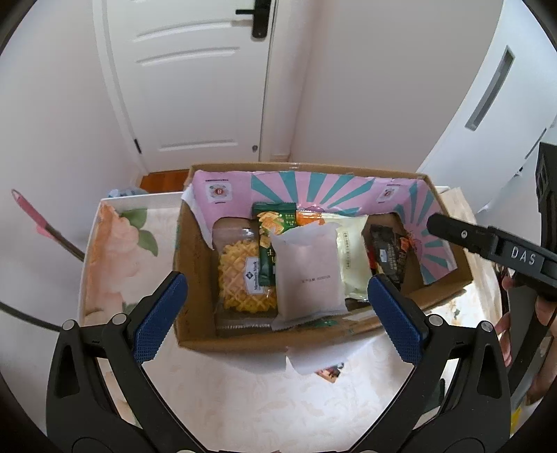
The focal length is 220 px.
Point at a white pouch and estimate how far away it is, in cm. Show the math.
Position in the image: (308, 271)
Opposite edges: (275, 277), (340, 271)
Apparent size = sqrt((340 - 275)^2 + (277 - 271)^2) = 65 px
True size: about 6.3 cm
Distance = focal length * true size / apparent size = 220 * 6.3 / 65 = 21.3 cm
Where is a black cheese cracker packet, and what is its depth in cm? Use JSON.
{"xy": [388, 254], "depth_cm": 25.5}
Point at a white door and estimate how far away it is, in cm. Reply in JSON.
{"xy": [188, 77], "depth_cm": 77.7}
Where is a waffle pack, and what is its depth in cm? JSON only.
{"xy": [240, 278], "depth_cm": 21.8}
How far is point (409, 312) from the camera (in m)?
0.07
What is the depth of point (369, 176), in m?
0.24
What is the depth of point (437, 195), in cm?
23.5
